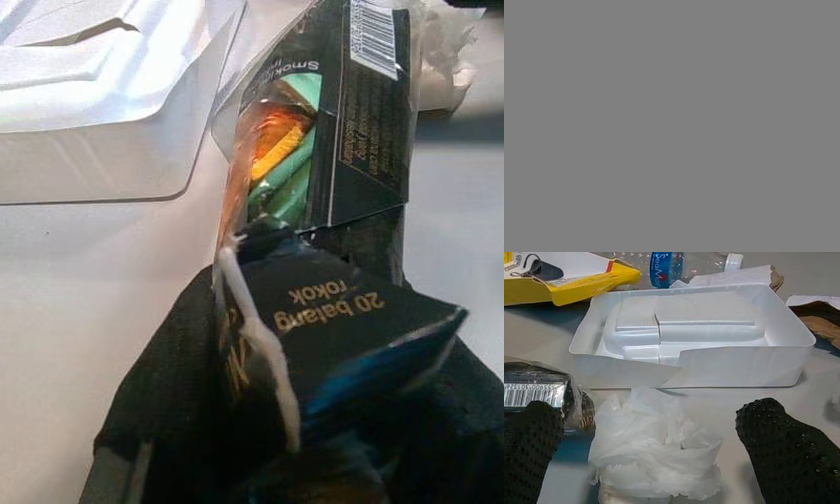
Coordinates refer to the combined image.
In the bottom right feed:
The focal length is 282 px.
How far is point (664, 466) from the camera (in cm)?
10.4
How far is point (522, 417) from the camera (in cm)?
8.3
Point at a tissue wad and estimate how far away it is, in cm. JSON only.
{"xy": [652, 465], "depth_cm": 10.6}
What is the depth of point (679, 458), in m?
0.102
